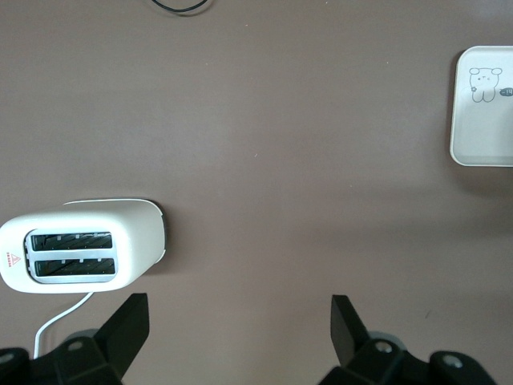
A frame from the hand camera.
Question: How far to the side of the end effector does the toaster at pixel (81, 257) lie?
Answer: Left by 27.9 cm.

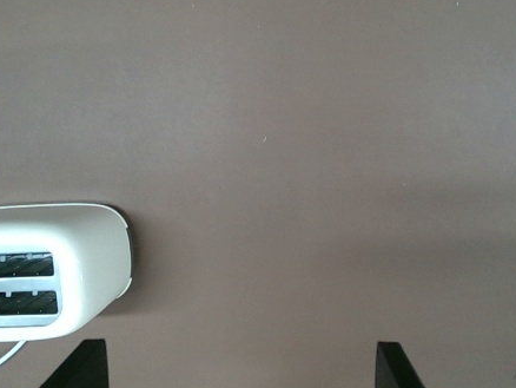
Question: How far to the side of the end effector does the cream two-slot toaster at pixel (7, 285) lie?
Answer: Left by 28.0 cm.

